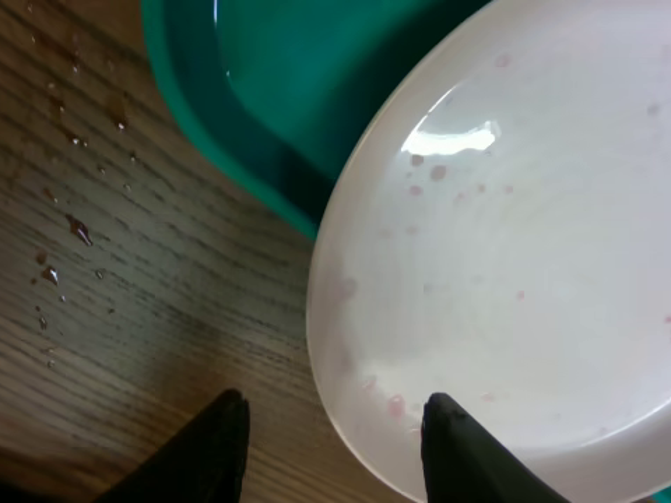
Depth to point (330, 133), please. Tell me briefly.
5.5 inches.
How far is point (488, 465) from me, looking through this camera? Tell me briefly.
2.5 inches.
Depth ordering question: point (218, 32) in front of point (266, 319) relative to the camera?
Yep.
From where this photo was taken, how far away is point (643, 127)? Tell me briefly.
Close to 5.3 inches.
